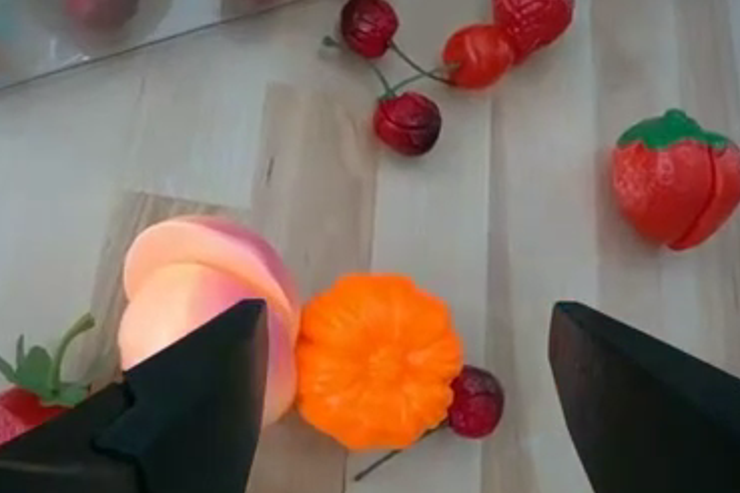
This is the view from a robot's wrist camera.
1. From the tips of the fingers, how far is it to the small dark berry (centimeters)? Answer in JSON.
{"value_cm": 10.2}
